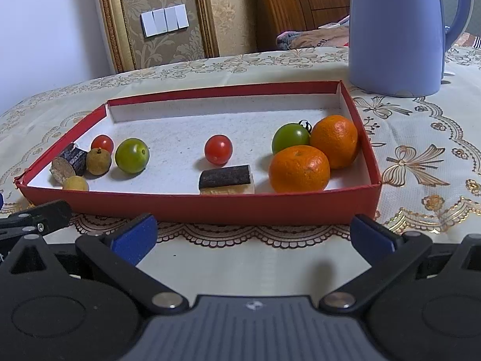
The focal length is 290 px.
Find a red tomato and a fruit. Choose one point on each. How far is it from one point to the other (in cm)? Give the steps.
Red tomato: pixel (219, 149), depth ≈ 25.4 cm
Fruit: pixel (300, 167), depth ≈ 19.8 cm
Gap in the image plane ≈ 6.2 cm
Depth gap = 25.4 − 19.8 = 5.6 cm
Total distance = √(gap in the image plane² + depth gap²) = √(6.2² + 5.6²) = 8.4 cm
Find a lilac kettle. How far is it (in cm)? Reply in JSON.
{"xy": [400, 39], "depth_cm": 33.0}
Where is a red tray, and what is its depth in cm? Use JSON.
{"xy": [175, 123], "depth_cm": 35.6}
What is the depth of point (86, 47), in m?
0.887
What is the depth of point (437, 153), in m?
0.234
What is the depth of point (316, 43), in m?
1.025
